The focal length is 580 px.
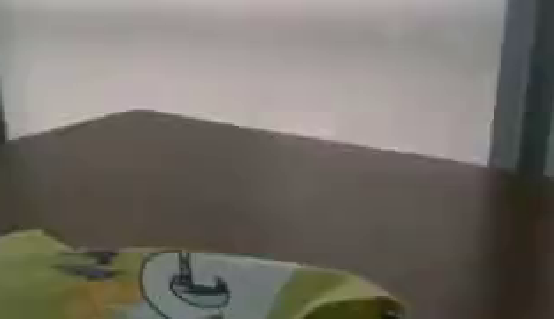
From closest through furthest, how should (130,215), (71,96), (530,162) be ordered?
(130,215) → (530,162) → (71,96)

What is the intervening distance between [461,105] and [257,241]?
1.550 feet

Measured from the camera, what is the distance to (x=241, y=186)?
1.826 ft

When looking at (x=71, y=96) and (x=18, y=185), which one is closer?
(x=18, y=185)

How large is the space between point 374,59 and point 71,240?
548 mm

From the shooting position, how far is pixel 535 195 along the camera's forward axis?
1.720 feet

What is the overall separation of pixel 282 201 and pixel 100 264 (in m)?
0.25

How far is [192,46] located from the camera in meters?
1.03

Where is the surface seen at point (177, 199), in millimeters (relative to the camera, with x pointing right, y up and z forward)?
(-90, -37, 526)

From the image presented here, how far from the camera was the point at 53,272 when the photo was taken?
0.28 m

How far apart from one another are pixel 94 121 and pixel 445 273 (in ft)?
1.98

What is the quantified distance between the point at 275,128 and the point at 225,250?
21.95 inches

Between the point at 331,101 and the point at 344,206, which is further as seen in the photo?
the point at 331,101

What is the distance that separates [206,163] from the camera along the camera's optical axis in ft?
2.09

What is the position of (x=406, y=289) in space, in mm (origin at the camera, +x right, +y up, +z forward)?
(83, -83, 365)

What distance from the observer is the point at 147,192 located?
54.8 centimetres

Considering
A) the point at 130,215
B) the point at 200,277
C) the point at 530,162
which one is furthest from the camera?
the point at 530,162

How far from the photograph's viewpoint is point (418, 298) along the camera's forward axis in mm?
353

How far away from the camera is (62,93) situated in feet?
4.10

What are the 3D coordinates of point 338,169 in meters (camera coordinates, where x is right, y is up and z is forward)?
(0.065, -0.011, 0.610)

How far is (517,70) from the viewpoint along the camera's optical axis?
2.468ft

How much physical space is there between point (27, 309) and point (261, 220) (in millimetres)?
233

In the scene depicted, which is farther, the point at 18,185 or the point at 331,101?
the point at 331,101
